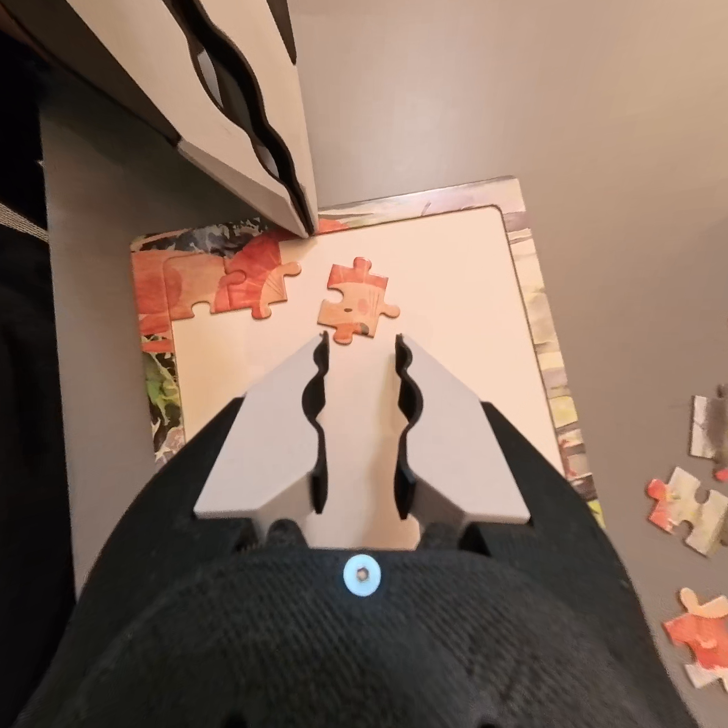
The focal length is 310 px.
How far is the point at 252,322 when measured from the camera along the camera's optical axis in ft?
0.54

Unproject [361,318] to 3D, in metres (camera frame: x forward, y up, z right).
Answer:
(0.165, 0.025, -0.001)

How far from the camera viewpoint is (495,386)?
0.16 metres

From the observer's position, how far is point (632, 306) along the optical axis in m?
0.17

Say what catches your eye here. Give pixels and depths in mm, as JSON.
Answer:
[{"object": "grey desk", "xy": [551, 98], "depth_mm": 180}, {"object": "puzzle tray", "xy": [433, 252], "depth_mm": 170}]

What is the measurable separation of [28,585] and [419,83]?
1.061 ft

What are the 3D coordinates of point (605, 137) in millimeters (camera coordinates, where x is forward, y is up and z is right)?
(178, 132, 141)

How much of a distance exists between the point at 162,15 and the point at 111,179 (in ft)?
0.34

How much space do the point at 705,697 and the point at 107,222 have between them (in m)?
0.39

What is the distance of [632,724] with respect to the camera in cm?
3.7

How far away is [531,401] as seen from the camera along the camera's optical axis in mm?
162

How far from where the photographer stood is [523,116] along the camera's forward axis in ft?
0.59

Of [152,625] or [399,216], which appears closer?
[152,625]

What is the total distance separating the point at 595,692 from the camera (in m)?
0.04

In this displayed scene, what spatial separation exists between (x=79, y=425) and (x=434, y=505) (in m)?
0.18

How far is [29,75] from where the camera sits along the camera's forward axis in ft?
0.58

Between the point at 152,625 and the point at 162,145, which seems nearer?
the point at 152,625

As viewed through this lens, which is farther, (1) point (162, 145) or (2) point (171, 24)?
(1) point (162, 145)
